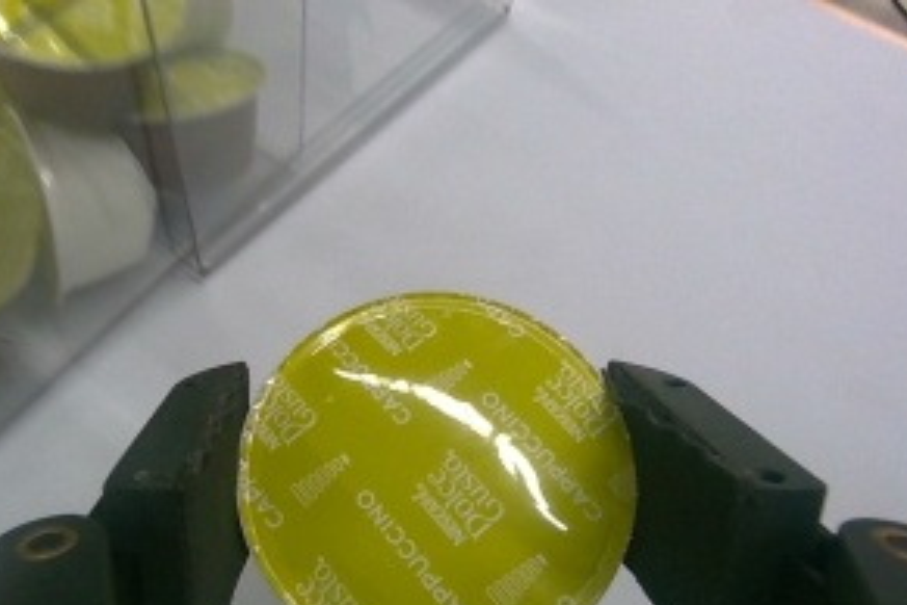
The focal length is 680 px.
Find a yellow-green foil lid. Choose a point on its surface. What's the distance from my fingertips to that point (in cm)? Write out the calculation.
Where the fingertips would meet: at (420, 413), depth ≈ 11.2 cm
Yellow-green foil lid: at (437, 459), depth ≈ 8.9 cm
Forward = object depth − fingertip depth = 8.9 − 11.2 = -2.3 cm
Right of the fingertips ≈ 0.1 cm
Down from the fingertips ≈ 0.5 cm
Distance = √(forward² + right² + down²) = √((-2.3)² + 0.1² + 0.5²) = 2.4 cm
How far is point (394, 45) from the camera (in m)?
0.271
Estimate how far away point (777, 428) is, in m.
0.213
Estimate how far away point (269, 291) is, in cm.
21.9
